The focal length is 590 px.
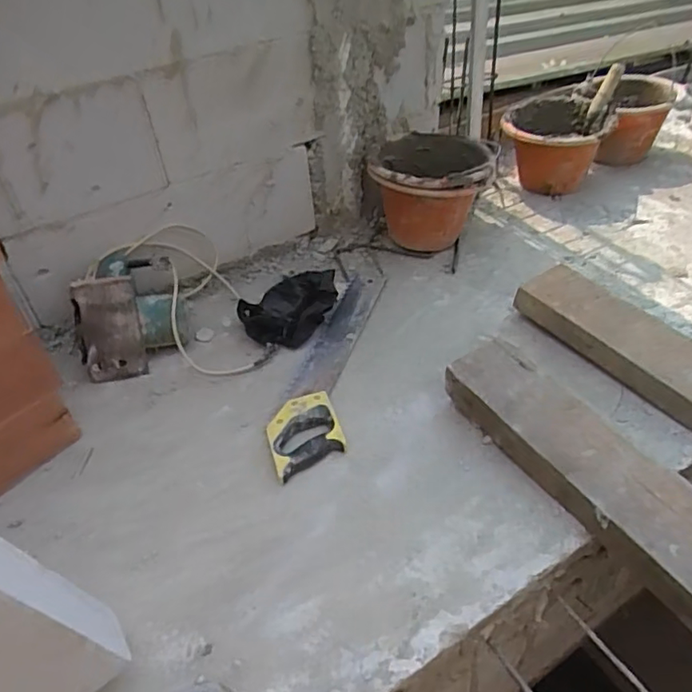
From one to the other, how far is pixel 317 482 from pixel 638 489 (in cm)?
41.7

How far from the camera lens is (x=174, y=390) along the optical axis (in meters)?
1.06

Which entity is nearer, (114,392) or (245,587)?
(245,587)

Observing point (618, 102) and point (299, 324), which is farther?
point (618, 102)

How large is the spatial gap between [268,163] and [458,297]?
470 millimetres

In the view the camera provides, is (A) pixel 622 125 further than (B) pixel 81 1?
Yes

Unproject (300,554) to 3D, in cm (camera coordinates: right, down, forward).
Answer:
(-5.9, 27.2, 76.4)

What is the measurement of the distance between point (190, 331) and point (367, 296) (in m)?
0.35

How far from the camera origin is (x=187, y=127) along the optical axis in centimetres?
109.3

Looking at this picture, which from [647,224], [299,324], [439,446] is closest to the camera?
[439,446]

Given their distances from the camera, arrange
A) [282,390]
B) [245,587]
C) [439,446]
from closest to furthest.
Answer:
1. [245,587]
2. [439,446]
3. [282,390]

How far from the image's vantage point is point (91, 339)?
1048mm

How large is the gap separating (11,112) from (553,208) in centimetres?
111.2

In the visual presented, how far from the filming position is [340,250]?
1300mm

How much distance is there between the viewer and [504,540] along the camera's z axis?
2.491 ft

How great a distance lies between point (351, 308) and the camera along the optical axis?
3.694ft

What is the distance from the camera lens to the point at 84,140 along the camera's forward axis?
3.338ft

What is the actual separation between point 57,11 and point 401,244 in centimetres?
74.5

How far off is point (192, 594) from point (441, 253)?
836 millimetres

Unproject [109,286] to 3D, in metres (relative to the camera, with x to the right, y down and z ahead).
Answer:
(-0.421, -0.106, 1.046)

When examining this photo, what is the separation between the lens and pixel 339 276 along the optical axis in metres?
1.21

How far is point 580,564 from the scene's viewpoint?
80.3cm

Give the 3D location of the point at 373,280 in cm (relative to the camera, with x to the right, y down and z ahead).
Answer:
(5.7, -13.7, 122.1)
